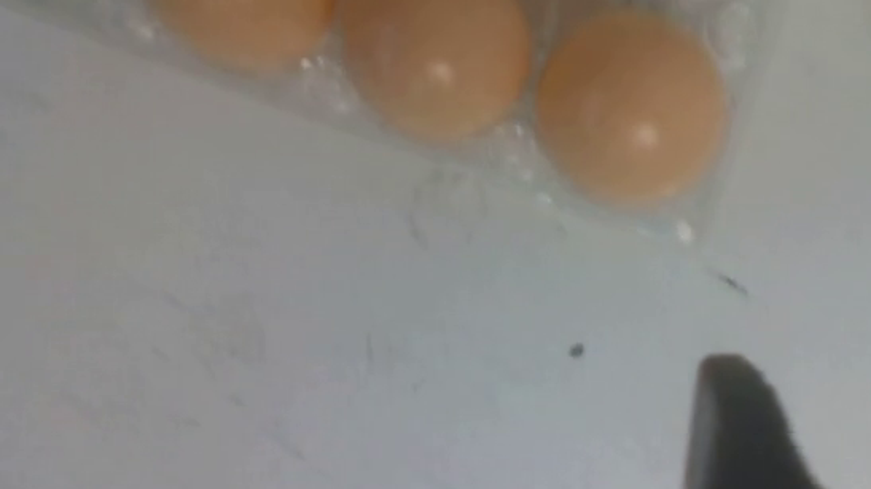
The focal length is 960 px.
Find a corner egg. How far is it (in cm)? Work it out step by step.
Position in the image: (632, 104)
Opposite edges: (562, 36), (701, 176)
Apparent size = √((701 - 562)² + (176 - 36)²) = 197 px
Actual size ≈ 4.6 cm
Depth = focal length × actual size / apparent size = 960 × 4.6 / 197 = 22.4 cm
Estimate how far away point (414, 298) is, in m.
0.273
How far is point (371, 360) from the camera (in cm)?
27.6
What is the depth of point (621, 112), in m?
0.210
